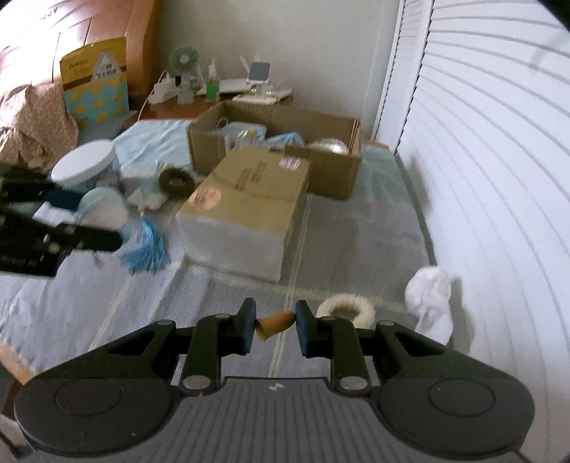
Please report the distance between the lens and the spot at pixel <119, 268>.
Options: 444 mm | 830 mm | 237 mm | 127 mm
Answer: 237 mm
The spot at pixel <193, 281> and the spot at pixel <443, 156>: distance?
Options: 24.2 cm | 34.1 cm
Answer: 34.1 cm
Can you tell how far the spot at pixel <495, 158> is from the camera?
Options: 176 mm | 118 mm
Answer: 176 mm
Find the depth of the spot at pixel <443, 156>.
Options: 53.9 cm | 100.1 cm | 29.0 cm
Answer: 29.0 cm
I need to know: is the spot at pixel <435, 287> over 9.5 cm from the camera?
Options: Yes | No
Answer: Yes
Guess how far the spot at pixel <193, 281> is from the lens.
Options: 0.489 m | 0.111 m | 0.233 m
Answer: 0.233 m
